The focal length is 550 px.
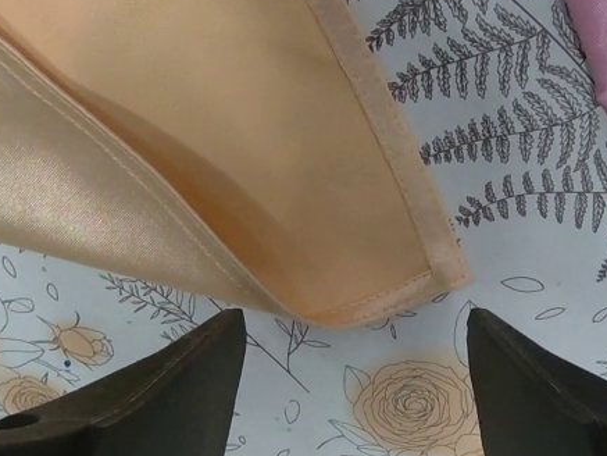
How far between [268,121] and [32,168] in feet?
0.215

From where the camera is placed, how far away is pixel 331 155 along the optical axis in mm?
151

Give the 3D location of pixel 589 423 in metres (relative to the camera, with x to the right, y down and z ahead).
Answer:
(0.039, 0.026, 0.069)

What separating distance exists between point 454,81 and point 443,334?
0.077 metres

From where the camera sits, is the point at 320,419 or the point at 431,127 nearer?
the point at 431,127

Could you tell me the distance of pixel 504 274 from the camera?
15.5cm

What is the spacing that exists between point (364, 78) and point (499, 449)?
0.308 feet

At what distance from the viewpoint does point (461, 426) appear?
0.592 feet

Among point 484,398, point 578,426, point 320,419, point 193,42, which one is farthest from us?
point 320,419

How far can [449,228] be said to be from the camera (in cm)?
15.2

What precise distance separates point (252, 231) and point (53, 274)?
0.232ft

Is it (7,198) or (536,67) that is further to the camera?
(7,198)

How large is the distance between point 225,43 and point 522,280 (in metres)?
0.105

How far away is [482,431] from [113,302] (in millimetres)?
123

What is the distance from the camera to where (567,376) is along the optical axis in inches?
3.53

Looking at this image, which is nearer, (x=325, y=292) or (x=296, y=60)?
(x=296, y=60)

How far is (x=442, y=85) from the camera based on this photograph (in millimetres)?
139

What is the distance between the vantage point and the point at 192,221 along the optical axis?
5.95 inches

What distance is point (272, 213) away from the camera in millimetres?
161

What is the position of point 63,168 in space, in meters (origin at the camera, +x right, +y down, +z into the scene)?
(-0.064, -0.016, 0.154)

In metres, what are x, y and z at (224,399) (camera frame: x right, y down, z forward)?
(-0.019, 0.041, 0.130)

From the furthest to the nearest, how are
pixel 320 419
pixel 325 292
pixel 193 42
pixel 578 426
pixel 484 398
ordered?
pixel 320 419 → pixel 325 292 → pixel 193 42 → pixel 484 398 → pixel 578 426

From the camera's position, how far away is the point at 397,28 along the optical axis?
0.444ft
